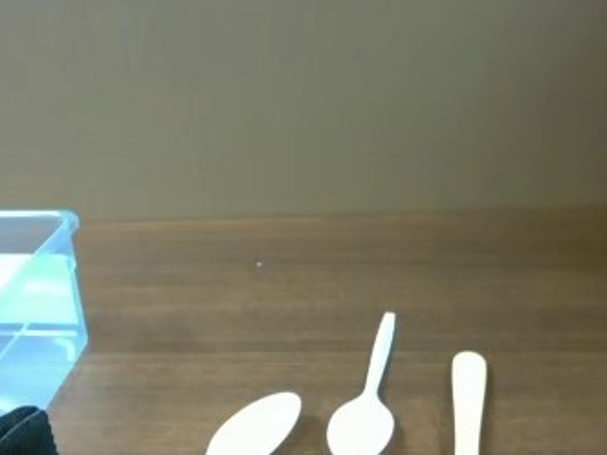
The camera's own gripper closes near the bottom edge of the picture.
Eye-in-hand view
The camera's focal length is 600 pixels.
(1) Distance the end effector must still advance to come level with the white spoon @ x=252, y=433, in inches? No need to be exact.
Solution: 8 inches.
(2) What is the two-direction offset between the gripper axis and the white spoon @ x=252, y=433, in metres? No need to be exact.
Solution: Left 0.05 metres, down 0.18 metres.
